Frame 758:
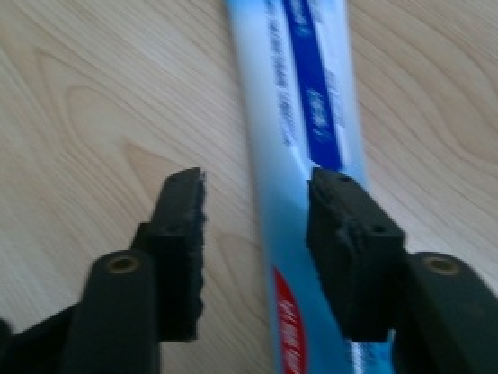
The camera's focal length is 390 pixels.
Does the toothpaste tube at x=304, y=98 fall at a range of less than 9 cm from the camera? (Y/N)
N
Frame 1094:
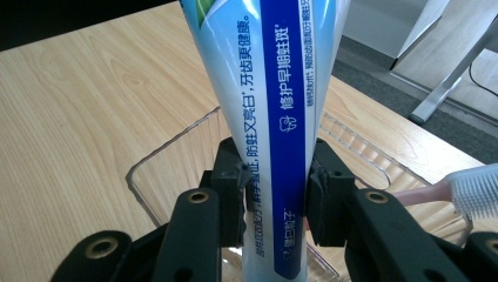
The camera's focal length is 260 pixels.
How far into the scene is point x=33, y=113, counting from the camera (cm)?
about 26.9 cm
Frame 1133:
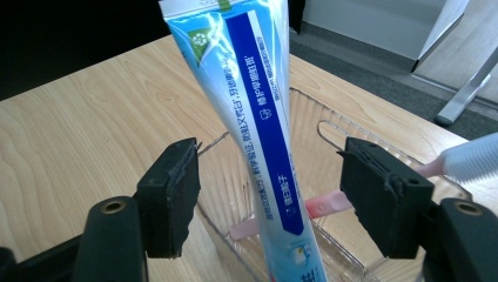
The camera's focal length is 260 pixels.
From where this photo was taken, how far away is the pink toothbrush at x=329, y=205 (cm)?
about 14.7 cm
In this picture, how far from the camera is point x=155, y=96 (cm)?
about 34.9 cm
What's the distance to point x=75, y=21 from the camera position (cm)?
about 56.5 cm
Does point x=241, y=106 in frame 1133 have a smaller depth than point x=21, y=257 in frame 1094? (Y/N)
Y
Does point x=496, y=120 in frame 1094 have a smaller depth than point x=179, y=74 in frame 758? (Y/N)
N
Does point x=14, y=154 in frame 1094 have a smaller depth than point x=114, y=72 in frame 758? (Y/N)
N
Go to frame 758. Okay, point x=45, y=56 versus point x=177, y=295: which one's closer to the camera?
point x=177, y=295
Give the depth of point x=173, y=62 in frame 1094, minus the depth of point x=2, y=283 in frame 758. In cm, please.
18.3 cm
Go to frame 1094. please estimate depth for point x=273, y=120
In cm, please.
about 7.6 cm
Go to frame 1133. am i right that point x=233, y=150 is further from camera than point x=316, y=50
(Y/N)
N
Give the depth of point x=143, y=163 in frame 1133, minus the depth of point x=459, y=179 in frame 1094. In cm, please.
17.4 cm
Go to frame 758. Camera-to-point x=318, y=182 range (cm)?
about 9.6 cm
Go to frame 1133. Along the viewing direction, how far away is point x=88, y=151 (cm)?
about 28.8 cm
